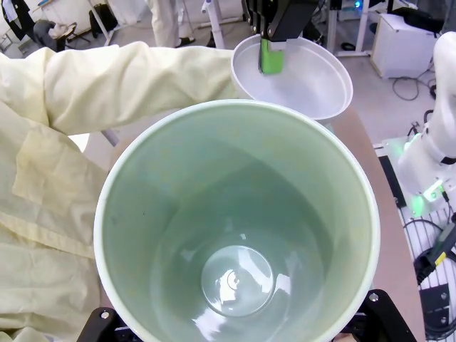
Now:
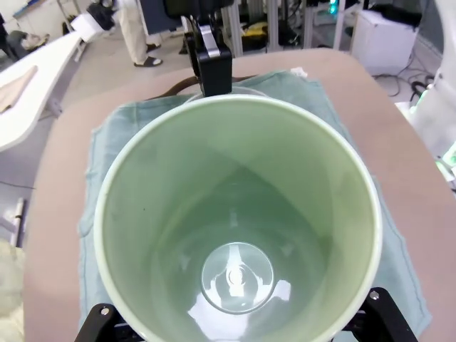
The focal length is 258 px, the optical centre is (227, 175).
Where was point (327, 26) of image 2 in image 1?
[352, 22]
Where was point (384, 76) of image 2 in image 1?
[404, 78]
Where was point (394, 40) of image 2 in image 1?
[415, 45]
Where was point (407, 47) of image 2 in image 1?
[428, 52]
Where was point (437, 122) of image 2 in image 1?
[420, 166]
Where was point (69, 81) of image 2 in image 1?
hidden
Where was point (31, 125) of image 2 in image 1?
[85, 148]
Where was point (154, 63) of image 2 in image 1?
hidden
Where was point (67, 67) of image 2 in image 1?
hidden
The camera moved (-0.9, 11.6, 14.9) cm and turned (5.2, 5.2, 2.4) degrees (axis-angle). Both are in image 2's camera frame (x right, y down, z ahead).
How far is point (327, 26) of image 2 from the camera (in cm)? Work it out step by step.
In image 1: (352, 22)
Lens distortion: too large to triangulate
Depth by eye ≈ 233.7 cm
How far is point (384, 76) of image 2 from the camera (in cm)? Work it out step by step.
In image 1: (404, 78)
Lens distortion: too large to triangulate
Depth by eye ≈ 180.7 cm
